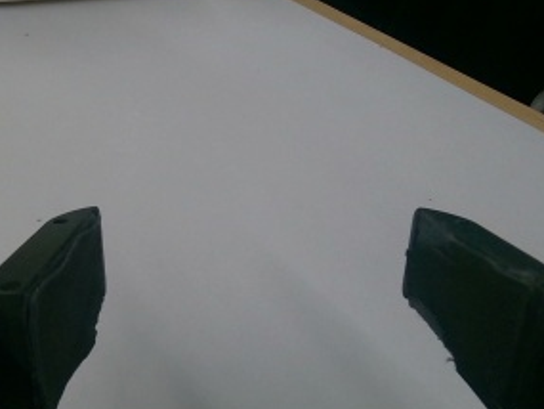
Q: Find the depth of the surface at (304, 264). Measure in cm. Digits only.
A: 19
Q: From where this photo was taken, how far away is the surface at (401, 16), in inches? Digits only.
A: 55
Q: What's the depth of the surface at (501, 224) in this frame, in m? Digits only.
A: 0.26
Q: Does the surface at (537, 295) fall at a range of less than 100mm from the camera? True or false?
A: True.
